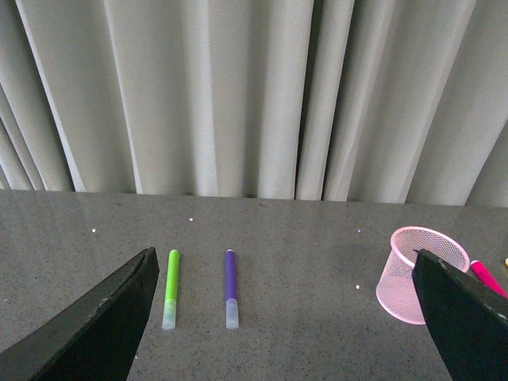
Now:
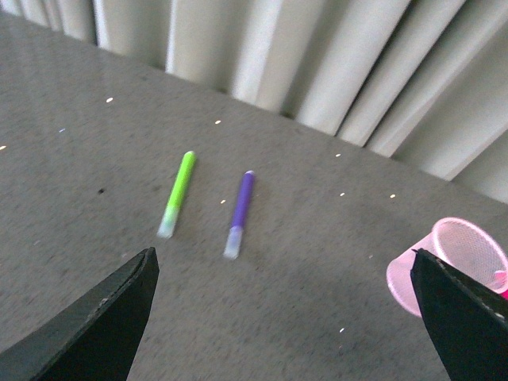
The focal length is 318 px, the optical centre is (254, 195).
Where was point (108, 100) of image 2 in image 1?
[92, 231]
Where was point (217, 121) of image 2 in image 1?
[191, 218]
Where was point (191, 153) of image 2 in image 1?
[175, 251]
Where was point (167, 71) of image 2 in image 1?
[138, 193]
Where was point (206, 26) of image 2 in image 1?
[161, 148]
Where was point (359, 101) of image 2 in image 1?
[302, 165]
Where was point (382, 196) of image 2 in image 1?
[350, 234]
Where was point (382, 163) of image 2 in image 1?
[341, 207]
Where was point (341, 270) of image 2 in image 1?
[335, 307]
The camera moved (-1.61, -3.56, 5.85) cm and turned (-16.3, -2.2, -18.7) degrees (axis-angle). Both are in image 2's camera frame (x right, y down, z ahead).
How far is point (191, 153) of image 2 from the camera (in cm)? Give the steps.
Match in image 1: (175, 251)
Lens distortion: small
Corrected for the turn = (175, 251) rotated by (16.3, 2.2, 18.7) degrees = (189, 135)
Parallax in y = 135 - 153 = -18 px
Pixels from centre = 135 - 195 = -60 px
Depth = (focal length * move down - pixels from centre * move ahead) / parallax = (318 * (-3.56) - (-60) * 5.85) / (-18) = (-1132.08 - (-351)) / (-18) = -781.08 / (-18) = 43.4 cm
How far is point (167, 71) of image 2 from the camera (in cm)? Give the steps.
Match in image 1: (138, 193)
Lens distortion: small
Corrected for the turn = (138, 193) rotated by (16.3, 2.2, 18.7) degrees = (167, 64)
Parallax in y = 64 - 71 = -7 px, too small to triangulate
Depth ≈ 57.5 cm
